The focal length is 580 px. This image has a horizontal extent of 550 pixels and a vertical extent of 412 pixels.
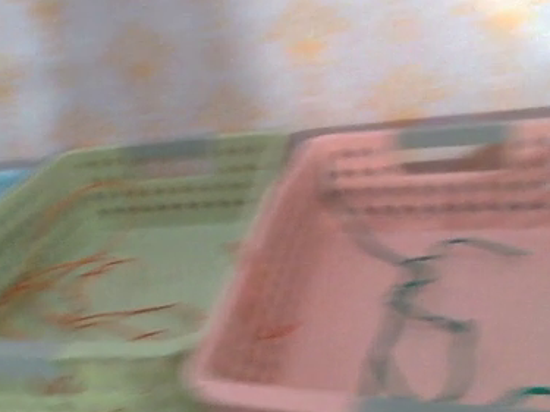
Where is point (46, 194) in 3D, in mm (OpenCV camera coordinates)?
(-196, -10, 475)

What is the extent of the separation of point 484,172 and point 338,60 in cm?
14.0

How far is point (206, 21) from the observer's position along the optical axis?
0.465 m

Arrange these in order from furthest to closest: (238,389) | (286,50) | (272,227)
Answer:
(286,50) → (272,227) → (238,389)

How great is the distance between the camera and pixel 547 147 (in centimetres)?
41.8

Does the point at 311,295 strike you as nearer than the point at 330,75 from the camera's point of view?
Yes

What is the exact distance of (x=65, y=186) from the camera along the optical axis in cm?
50.5

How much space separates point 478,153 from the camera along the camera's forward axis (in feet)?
1.417

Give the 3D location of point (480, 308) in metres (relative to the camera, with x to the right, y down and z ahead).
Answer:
(0.124, 0.063, 0.360)

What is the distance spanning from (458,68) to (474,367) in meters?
0.241

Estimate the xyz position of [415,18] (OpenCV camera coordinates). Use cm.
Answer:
(10.3, -13.9, 44.6)

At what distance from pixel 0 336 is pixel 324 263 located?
0.791 ft

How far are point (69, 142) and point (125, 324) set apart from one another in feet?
0.706

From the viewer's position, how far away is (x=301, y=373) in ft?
1.062

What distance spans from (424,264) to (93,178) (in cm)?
30.0

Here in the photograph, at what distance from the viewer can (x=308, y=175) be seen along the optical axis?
1.416 feet

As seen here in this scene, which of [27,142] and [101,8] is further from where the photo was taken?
[27,142]

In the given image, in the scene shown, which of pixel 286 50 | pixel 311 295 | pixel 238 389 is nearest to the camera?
pixel 238 389

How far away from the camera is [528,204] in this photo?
43.6 cm

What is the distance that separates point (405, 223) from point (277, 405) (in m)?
0.287

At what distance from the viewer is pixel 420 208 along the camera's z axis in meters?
0.457

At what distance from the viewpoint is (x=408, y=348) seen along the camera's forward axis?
0.335 meters

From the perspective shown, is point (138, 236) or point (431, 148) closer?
point (431, 148)
